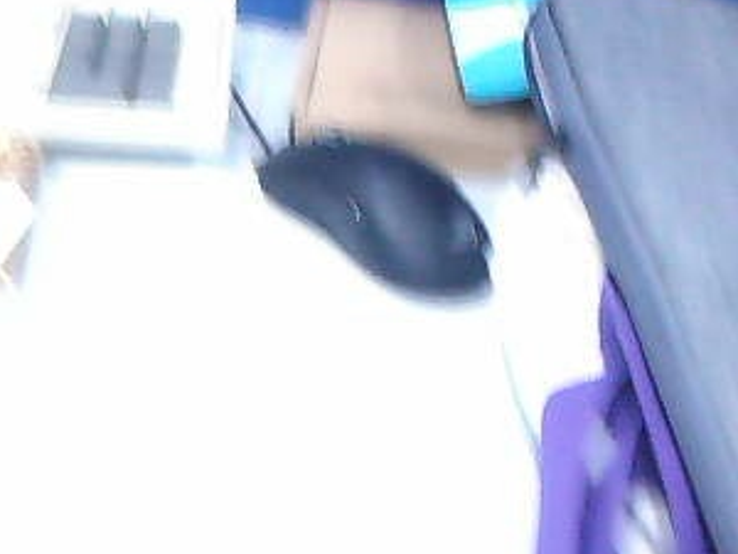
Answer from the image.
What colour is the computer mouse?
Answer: The computer mouse is black.
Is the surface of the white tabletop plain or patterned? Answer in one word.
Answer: Plain
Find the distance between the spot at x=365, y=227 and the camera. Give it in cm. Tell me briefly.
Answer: Roughly 47.3 cm.
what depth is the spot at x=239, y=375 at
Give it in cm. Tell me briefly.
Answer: About 41.4 cm.
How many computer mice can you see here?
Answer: There is one computer mouse.
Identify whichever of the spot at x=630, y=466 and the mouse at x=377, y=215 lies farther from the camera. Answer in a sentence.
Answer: I think the mouse at x=377, y=215.
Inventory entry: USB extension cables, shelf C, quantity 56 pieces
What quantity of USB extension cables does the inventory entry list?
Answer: 56 pieces
